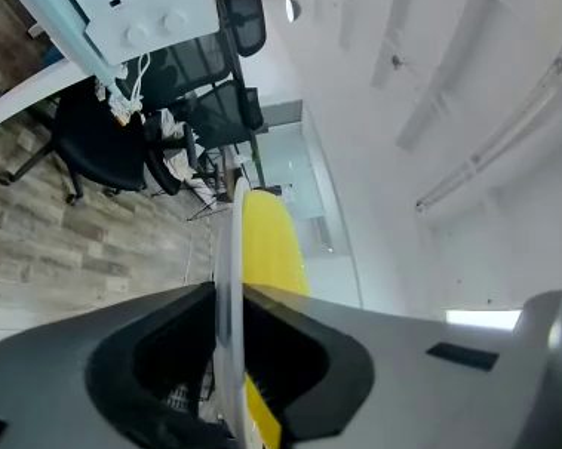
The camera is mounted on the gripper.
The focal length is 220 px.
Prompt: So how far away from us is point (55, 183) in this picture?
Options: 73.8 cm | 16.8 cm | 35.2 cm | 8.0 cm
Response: 73.8 cm

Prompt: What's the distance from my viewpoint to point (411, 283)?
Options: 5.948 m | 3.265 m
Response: 3.265 m

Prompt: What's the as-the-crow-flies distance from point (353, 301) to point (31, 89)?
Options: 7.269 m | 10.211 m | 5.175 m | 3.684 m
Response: 3.684 m

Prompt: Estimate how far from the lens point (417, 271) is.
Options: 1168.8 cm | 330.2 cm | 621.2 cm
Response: 330.2 cm

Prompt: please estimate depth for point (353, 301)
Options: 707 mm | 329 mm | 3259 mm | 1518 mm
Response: 3259 mm

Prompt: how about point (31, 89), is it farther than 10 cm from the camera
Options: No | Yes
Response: Yes

